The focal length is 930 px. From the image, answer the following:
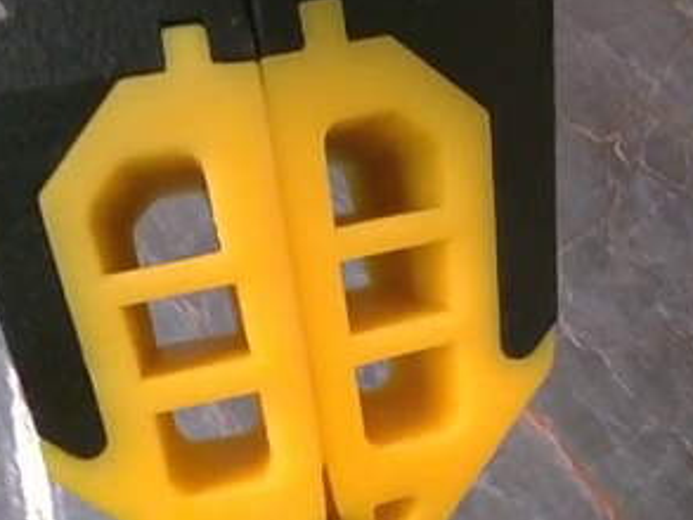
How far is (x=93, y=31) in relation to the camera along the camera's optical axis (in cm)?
7.6

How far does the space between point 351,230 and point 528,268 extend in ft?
0.062

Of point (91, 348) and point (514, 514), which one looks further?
point (514, 514)

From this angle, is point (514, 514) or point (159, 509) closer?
point (159, 509)

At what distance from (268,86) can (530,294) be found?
0.111 feet

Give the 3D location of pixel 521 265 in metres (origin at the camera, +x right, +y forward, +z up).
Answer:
(0.017, 0.092, -0.001)

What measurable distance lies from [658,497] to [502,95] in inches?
8.63

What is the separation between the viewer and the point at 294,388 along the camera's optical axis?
8.9cm

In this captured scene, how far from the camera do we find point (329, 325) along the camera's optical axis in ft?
0.291

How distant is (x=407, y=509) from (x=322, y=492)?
0.011m

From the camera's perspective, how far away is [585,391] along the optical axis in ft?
0.943

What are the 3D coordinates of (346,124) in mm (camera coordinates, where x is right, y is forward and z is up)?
(0, 84, 12)

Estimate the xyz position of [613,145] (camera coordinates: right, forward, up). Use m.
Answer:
(0.094, 0.327, 0.040)

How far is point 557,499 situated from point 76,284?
0.222m

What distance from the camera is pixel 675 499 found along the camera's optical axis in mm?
270

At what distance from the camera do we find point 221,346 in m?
0.089

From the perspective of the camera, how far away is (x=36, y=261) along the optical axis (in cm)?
8.0

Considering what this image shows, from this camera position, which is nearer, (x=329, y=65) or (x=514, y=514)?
(x=329, y=65)

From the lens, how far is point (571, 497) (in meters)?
0.273

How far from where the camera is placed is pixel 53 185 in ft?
0.257

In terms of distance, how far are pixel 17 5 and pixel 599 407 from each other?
244mm
